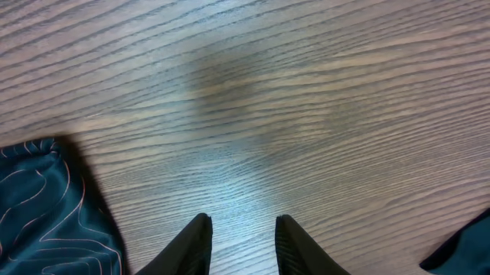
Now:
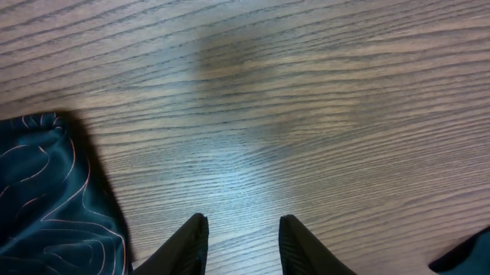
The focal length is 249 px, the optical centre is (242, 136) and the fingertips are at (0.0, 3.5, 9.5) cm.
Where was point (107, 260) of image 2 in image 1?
out of view
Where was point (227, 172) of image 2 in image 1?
[217, 183]
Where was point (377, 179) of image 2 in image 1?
[358, 181]
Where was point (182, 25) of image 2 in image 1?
[167, 53]
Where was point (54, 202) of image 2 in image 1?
[52, 222]
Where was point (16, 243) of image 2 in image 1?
[17, 265]
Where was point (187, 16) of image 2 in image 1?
[172, 45]
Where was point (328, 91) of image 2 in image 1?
[302, 103]
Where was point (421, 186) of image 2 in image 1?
[400, 186]
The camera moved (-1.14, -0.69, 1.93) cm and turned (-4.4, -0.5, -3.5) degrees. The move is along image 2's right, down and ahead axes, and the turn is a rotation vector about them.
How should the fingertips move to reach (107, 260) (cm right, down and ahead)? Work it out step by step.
In image 1: out of view, so can't triangulate
Depth by eye ~ 24.4 cm
Right of the camera ~ -13.4 cm
Down from the camera ~ 12.4 cm
Offset = (right, down, depth) - fingertips = (-13.4, 12.4, 24.4) - (0.0, 3.5, 9.5) = (-13.4, 8.9, 14.9) cm
Would the fingertips close on that exact spot? no
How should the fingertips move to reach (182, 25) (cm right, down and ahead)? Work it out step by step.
In image 1: (167, 53)
Lens distortion: small
Corrected for the turn = (167, 53) rotated by (4.4, 0.5, 3.5) degrees = (173, 27)
Shift in x = 173 - 182 = -9 px, too small to triangulate
Depth by eye ~ 17.1 cm
Right of the camera = (x - centre x) * depth / focal length = (182 - 242) * 17.1 / 249 = -4.1 cm
Down from the camera = (y - centre y) * depth / focal length = (25 - 136) * 17.1 / 249 = -7.6 cm
Offset = (right, down, depth) - fingertips = (-4.1, -7.6, 17.1) - (0.0, 3.5, 9.5) = (-4.1, -11.1, 7.6) cm
Would the fingertips close on that exact spot? no
